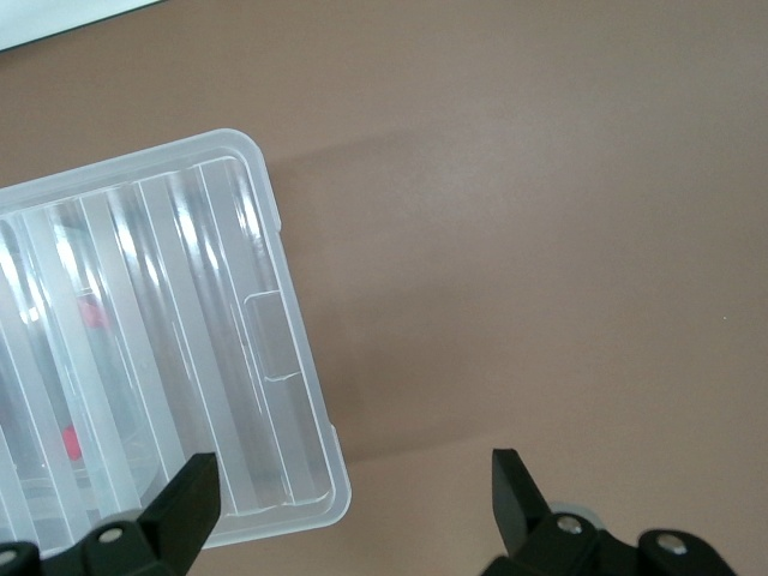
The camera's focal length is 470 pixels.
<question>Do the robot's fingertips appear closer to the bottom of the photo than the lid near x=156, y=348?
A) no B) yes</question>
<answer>B) yes</answer>
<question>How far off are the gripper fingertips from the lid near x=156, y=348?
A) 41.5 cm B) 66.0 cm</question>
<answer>A) 41.5 cm</answer>
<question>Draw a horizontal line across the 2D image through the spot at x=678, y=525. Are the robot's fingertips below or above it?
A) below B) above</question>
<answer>B) above</answer>
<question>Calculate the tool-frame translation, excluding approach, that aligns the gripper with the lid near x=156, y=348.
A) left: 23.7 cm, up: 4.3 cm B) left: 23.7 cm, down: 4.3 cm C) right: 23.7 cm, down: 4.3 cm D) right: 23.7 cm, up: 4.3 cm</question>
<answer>B) left: 23.7 cm, down: 4.3 cm</answer>
